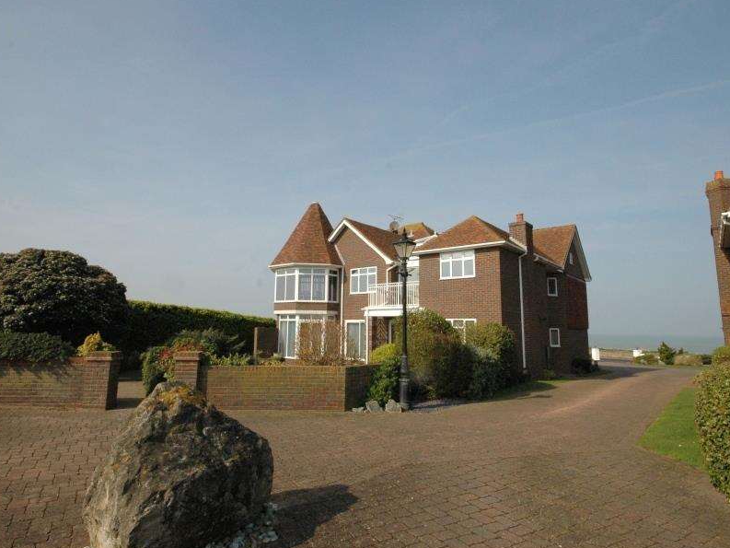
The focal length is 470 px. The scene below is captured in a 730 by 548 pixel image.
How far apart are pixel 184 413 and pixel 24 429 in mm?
6713

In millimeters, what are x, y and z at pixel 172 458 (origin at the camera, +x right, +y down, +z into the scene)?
(-1751, 1674, 4246)

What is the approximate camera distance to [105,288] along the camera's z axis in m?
17.1

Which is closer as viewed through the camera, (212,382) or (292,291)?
(212,382)

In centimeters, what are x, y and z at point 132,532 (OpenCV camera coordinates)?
(-191, 212, 383)

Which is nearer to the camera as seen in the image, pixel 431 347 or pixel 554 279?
pixel 431 347

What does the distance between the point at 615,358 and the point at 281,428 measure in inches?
1760

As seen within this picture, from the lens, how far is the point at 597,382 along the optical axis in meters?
20.5

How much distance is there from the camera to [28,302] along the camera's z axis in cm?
1547

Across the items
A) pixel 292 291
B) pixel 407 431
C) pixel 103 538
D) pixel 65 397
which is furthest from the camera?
pixel 292 291

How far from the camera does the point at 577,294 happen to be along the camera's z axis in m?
29.7

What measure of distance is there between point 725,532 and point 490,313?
15697 millimetres

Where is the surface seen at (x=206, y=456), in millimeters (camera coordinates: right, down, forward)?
(-1504, 1729, 4437)

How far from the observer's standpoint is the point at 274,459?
24.8ft

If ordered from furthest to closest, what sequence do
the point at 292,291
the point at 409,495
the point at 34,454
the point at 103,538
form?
the point at 292,291 → the point at 34,454 → the point at 409,495 → the point at 103,538

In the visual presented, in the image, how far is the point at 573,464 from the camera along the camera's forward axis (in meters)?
7.40

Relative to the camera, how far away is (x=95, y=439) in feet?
27.7

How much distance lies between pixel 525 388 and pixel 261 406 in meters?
11.2

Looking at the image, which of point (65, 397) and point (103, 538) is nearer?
point (103, 538)

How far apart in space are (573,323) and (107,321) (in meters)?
24.6

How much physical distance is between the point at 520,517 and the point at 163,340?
21301 mm

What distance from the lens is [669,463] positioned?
7703mm

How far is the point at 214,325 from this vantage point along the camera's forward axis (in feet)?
85.3
